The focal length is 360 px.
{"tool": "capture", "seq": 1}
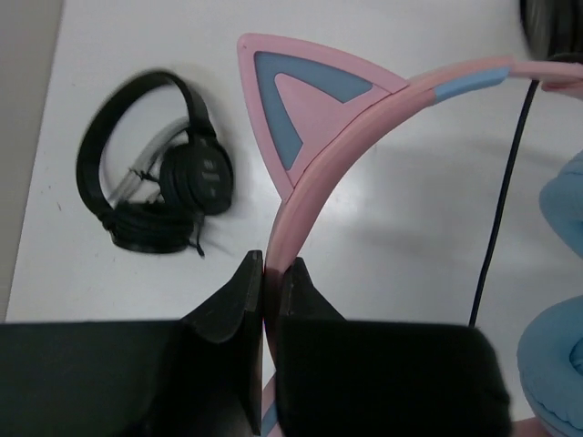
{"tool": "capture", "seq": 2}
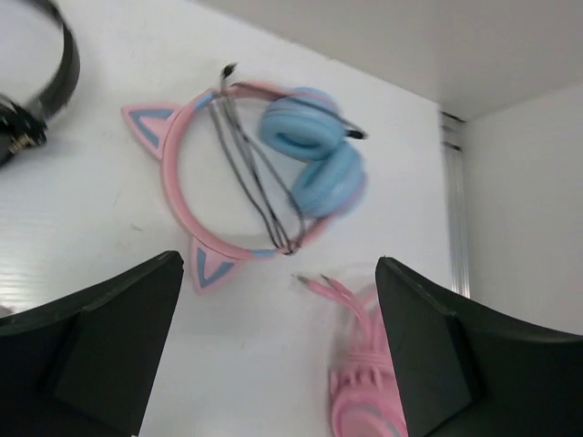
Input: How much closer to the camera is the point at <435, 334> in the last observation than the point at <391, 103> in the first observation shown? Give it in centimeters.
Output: 3.4 cm
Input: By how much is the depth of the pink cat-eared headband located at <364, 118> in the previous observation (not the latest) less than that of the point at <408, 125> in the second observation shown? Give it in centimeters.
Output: 42.1 cm
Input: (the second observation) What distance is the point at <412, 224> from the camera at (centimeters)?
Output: 51.5 cm
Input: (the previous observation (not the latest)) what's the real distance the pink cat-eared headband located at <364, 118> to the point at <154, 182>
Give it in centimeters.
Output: 28.5 cm
